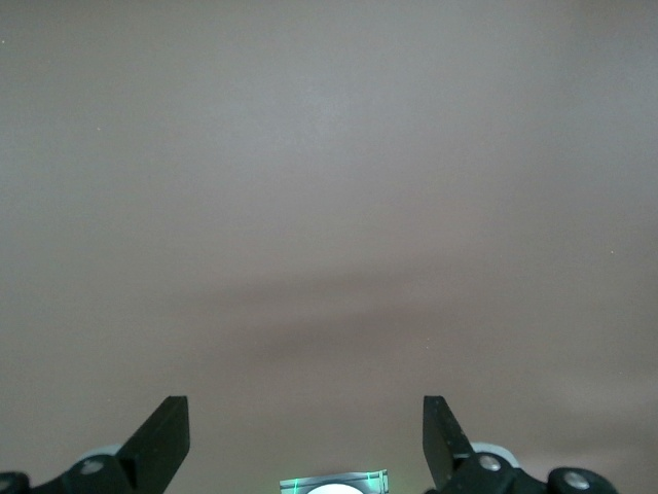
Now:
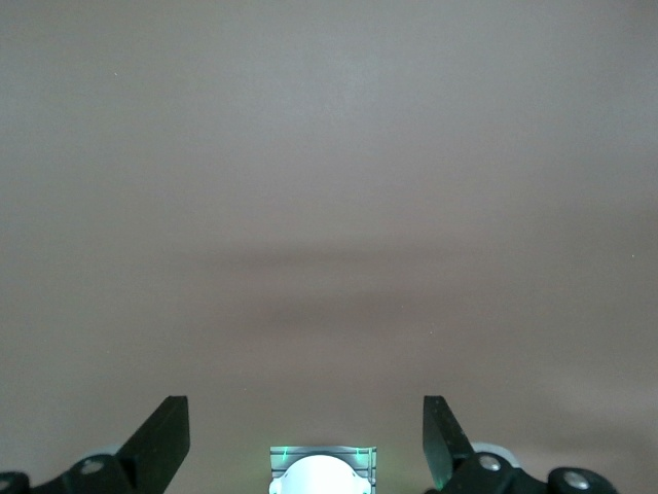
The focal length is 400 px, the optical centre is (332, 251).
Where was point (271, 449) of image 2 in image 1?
[281, 483]
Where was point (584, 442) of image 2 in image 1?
[592, 442]
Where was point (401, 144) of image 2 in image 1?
[377, 168]
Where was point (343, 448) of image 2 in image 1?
[354, 474]
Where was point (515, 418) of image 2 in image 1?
[521, 425]
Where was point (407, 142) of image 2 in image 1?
[383, 166]
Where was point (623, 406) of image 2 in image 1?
[625, 401]
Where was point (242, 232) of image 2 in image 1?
[232, 267]
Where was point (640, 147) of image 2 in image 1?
[602, 150]
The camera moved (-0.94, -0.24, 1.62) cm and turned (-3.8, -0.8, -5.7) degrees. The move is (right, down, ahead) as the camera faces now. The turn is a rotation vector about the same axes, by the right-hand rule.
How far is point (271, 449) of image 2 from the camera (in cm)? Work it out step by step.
In image 1: (281, 483)
Lens distortion: small
Without the rotation = (281, 483) rotated by (3.8, 0.8, 5.7) degrees = (268, 443)
Shift in y = 443 - 449 = -6 px, too small to triangulate
Estimated depth ≈ 72.5 cm
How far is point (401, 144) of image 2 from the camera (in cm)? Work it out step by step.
In image 1: (377, 168)
Lens distortion: small
Without the rotation = (377, 168) rotated by (3.8, 0.8, 5.7) degrees = (393, 145)
Shift in x = 393 - 401 = -8 px, too small to triangulate
Estimated depth ≈ 59.5 cm
